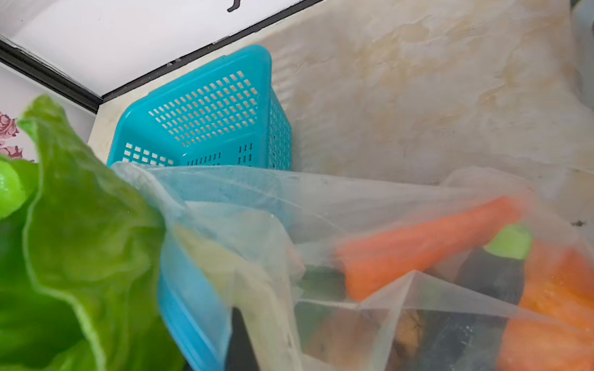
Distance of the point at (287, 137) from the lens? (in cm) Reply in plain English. 41.1 cm, roughly.
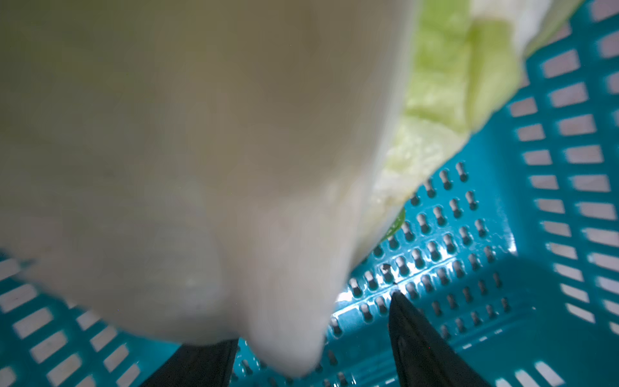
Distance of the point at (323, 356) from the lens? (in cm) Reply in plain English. 12.2 cm, roughly.
